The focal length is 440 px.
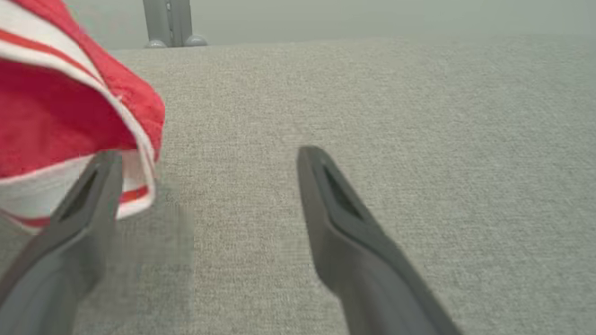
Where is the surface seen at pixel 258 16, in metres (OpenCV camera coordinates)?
(-0.061, -0.240, 0.699)

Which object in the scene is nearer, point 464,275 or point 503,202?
point 464,275

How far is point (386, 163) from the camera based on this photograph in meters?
0.269

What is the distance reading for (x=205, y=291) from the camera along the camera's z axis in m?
0.193

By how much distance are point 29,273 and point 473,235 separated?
21.0 cm

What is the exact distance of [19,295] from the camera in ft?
0.202

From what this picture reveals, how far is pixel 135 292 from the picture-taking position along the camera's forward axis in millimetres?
187

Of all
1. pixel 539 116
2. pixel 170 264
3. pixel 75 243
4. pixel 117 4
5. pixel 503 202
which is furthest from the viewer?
pixel 117 4

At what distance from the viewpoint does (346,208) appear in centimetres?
9.5

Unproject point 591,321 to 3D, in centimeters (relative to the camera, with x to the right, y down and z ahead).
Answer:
(11.5, 6.1, 21.0)

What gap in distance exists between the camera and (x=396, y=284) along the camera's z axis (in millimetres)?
76

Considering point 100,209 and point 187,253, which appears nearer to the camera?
point 100,209

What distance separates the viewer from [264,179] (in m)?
0.249

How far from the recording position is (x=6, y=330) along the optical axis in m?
0.056

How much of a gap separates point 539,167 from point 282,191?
0.146m

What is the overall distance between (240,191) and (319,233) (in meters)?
0.152

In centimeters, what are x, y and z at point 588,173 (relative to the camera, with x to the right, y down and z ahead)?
(15.6, 0.2, 28.2)

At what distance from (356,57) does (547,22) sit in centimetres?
56.8

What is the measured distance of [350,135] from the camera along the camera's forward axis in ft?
0.942

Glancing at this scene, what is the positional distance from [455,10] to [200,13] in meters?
0.406

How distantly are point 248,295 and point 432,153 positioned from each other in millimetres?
145

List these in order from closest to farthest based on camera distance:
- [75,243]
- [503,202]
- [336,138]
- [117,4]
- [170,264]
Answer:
[75,243], [170,264], [503,202], [336,138], [117,4]

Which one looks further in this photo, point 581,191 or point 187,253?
point 581,191
